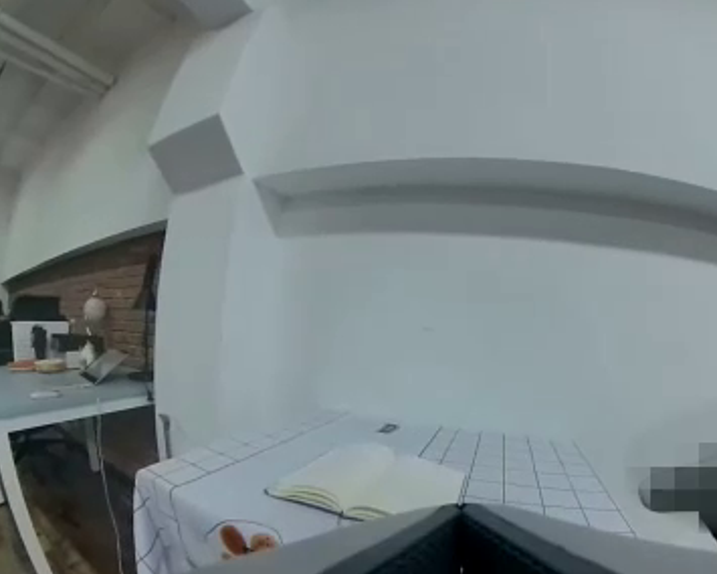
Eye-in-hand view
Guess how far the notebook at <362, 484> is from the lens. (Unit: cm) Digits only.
43.0
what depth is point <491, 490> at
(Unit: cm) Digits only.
39.5
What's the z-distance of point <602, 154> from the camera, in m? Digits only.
0.586
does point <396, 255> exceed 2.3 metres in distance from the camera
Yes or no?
no
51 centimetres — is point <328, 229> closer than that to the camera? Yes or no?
no
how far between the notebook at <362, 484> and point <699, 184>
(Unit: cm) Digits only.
103.0
